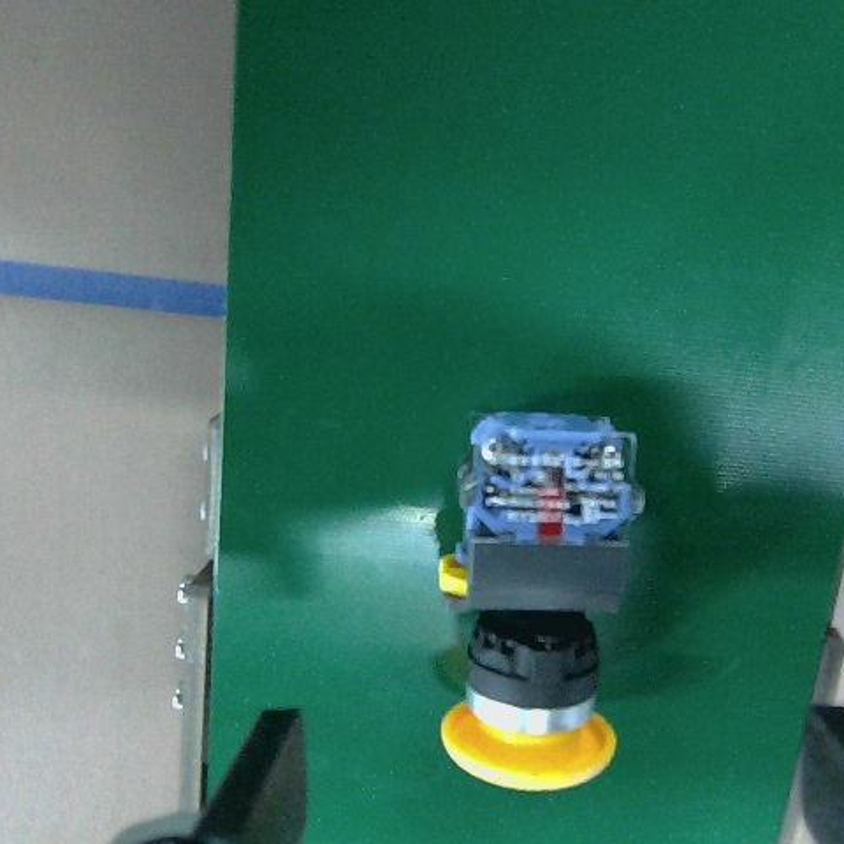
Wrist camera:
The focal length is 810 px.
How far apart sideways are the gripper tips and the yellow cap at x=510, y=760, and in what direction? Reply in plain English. Measured sideways from the fingers, the position of the yellow cap at x=510, y=760 is 0.9 cm to the left.
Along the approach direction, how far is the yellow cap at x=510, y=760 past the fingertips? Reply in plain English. For the fingertips to be even with the yellow cap at x=510, y=760, the arm must advance 1.1 cm.
